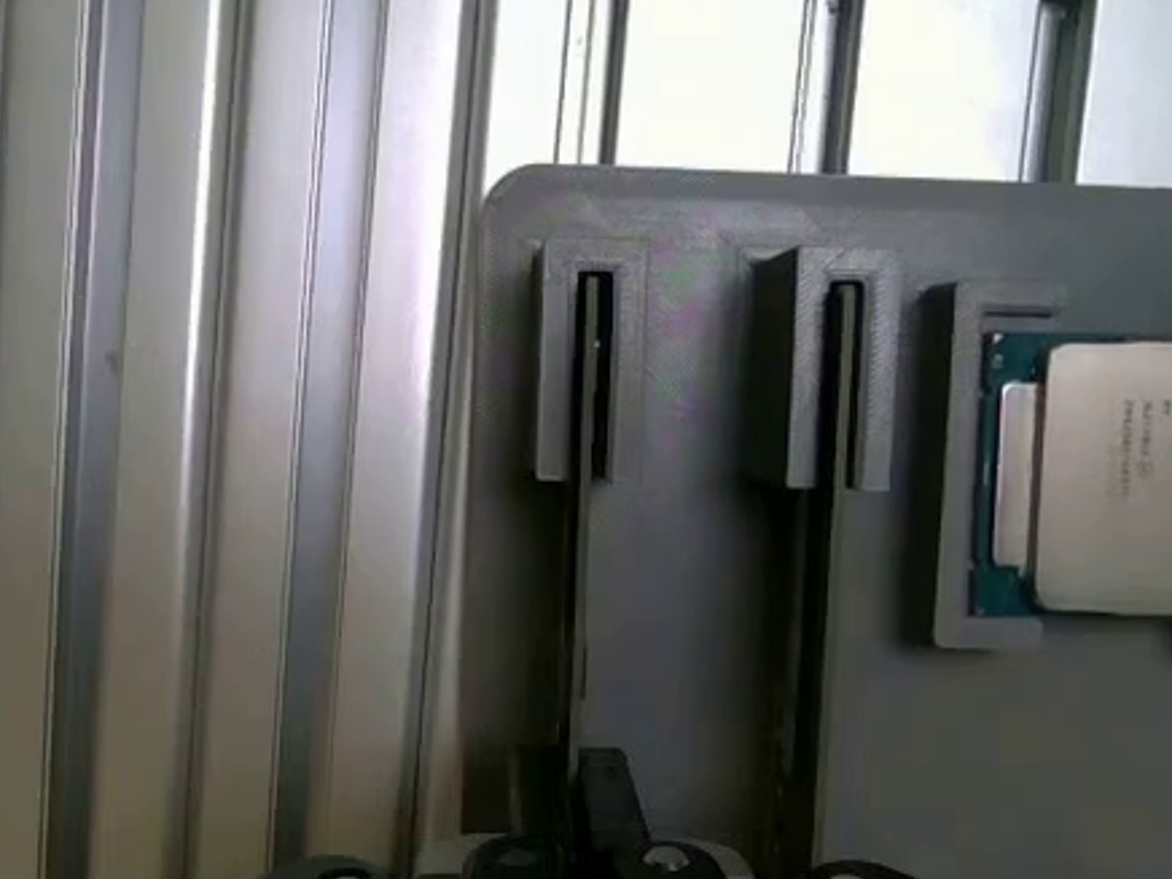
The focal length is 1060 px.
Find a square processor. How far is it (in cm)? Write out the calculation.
Location: (1143, 479)
Endpoints: (1143, 614), (1149, 340)
Span in the image = sqrt((1149 - 1143)^2 + (614 - 340)^2) = 274 px
Real span ≈ 4.3 cm
Distance from the camera = focal length * real span / span in the image = 1060 * 4.3 / 274 = 16.6 cm
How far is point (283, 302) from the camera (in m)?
0.178
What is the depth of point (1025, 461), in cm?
16.4
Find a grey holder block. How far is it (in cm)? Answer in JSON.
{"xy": [982, 305], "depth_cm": 16.5}
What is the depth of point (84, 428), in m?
0.180
